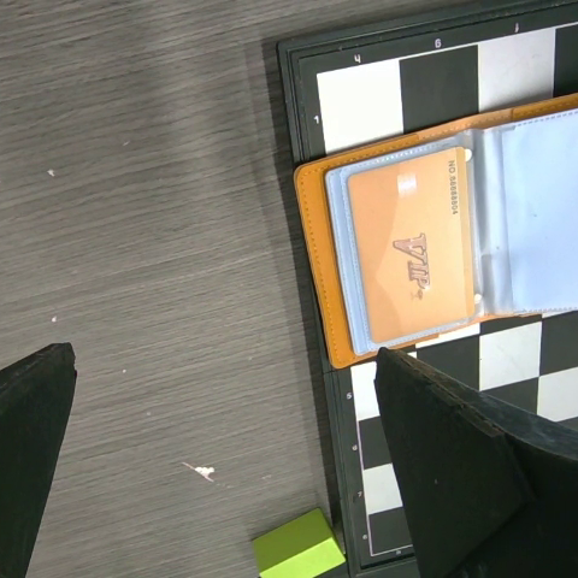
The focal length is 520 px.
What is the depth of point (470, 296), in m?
0.256
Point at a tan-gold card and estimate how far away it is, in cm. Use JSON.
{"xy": [407, 195], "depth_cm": 23.2}
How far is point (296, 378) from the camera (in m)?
0.296
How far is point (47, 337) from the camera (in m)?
0.266
